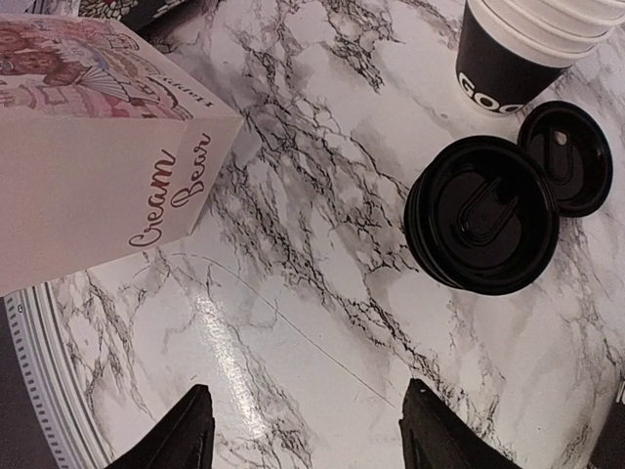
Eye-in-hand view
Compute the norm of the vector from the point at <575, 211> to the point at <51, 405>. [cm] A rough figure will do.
approx. 55 cm

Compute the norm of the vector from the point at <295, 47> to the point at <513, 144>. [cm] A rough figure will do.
approx. 20 cm

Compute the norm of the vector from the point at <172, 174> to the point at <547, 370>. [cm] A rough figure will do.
approx. 30 cm

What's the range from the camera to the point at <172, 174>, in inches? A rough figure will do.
approx. 7 in

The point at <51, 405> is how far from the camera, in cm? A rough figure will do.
approx. 28 cm

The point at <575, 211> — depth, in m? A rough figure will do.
approx. 0.19 m

